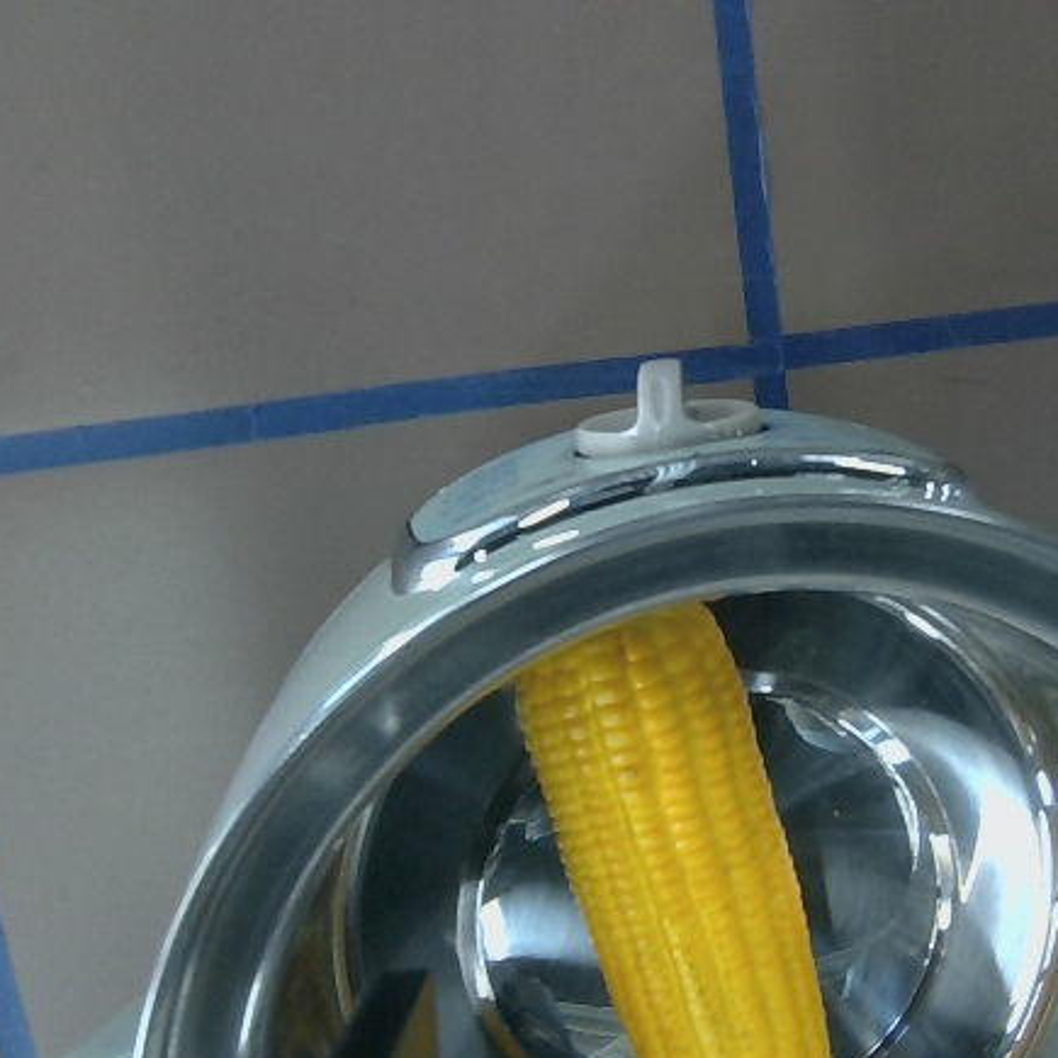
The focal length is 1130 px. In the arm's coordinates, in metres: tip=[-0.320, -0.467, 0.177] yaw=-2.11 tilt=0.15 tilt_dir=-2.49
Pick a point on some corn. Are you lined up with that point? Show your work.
Corn: at (636, 716)
Where the gripper would land: (688, 799)
Error right in the image ≈ -0.011 m
Error up in the image ≈ 0.019 m
Image right, in the arm's axes = (cos(yaw), sin(yaw)) = (cos(-2.11), sin(-2.11)) = (-0.513, -0.858)
Image up, in the arm's axes = (-sin(yaw), cos(yaw)) = (0.858, -0.513)
Move = error right · image right + error up · image up = -0.011 · (-0.513, -0.858) + 0.019 · (0.858, -0.513) = (0.022, 0.000) m
Goal = tip + move = (-0.320, -0.467) + (0.022, 0.000) = (-0.298, -0.467) m
Length of the move = √(0.022² + 0.000²) = 0.022 m
Lined up (within 0.02 m)? 0.022 ≥ 0.02, so no
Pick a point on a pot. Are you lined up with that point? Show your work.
Pot: at (1034, 789)
Where the gripper would land: (688, 799)
Error right in the image ≈ 0.092 m
Error up in the image ≈ -0.014 m
Image right, in the arm's axes = (cos(yaw), sin(yaw)) = (cos(-2.11), sin(-2.11)) = (-0.513, -0.858)
Image up, in the arm's axes = (-sin(yaw), cos(yaw)) = (0.858, -0.513)
Move = error right · image right + error up · image up = 0.092 · (-0.513, -0.858) + (-0.014) · (0.858, -0.513) = (-0.059, -0.072) m
Goal = tip + move = (-0.320, -0.467) + (-0.059, -0.072) = (-0.379, -0.539) m
Length of the move = √((-0.059)² + (-0.072)²) = 0.093 m
Lined up (within 0.02 m)? 0.093 ≥ 0.02, so no
